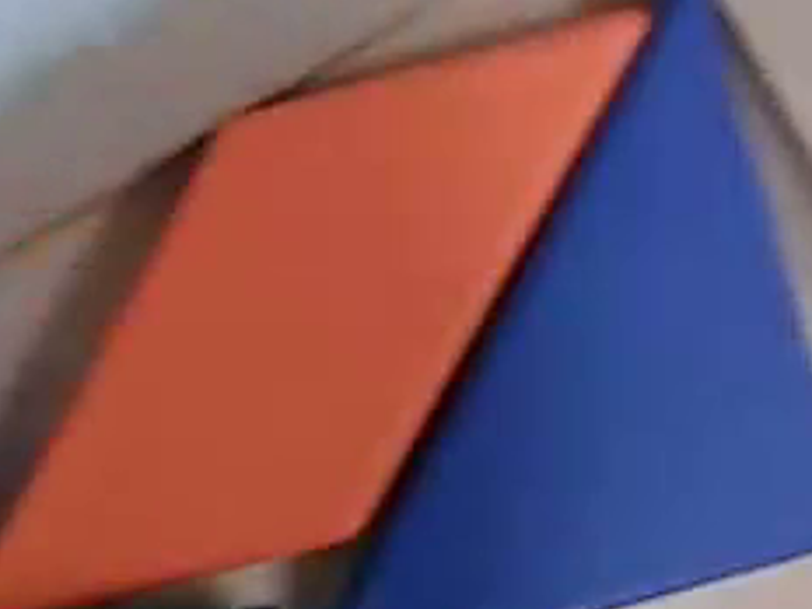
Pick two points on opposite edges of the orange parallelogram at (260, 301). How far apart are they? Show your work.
Real size ≈ 2.6 cm
Endpoints: (160, 244), (439, 404)
Size in pixels = √((439 - 160)² + (404 - 244)²) = 322 px
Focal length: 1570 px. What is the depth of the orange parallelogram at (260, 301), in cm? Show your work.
Distance from the camera = focal length · real size / size in pixels = 1570 · 2.6 / 322 = 12.7 cm
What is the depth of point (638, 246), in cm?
12.9
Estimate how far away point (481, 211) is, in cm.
12.9
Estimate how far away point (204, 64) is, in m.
0.126
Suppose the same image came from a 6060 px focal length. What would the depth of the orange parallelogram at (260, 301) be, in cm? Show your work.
Distance from the camera = focal length · real size / size in pixels = 6060 · 2.6 / 322 = 48.9 cm
